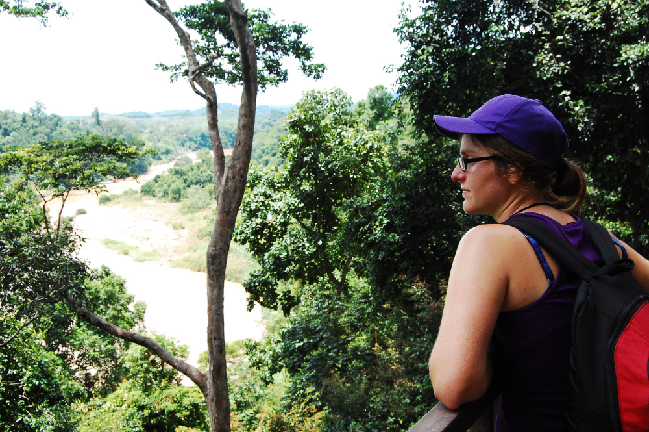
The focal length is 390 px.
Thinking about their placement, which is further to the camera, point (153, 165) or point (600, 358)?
point (153, 165)

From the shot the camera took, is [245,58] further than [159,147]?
No

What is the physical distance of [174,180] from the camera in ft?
178

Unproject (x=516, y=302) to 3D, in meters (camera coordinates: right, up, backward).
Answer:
(0.34, -0.15, -0.68)

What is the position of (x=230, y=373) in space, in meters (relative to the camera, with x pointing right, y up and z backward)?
(-3.15, -5.23, -12.89)

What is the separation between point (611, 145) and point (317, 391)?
577 cm

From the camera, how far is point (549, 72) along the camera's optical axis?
187 inches

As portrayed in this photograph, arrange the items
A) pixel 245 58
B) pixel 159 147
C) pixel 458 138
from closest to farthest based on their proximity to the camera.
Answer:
pixel 458 138 → pixel 245 58 → pixel 159 147

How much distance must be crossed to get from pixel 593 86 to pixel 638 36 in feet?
2.05

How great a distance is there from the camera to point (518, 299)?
0.68m

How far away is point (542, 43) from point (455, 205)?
247 centimetres

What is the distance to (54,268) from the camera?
5738mm

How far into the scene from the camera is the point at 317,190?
9188 millimetres

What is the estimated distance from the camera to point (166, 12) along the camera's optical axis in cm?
580

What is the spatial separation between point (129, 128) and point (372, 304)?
77608mm

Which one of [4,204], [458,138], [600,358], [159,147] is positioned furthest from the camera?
[159,147]

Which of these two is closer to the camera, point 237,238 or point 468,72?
point 468,72

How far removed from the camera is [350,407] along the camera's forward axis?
5.57 metres

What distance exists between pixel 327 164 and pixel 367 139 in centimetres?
121

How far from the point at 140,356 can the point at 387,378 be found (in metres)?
7.78

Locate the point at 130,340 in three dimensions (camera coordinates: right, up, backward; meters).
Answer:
(-2.67, -1.71, -5.33)

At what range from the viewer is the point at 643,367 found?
584 millimetres

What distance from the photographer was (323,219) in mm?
9852
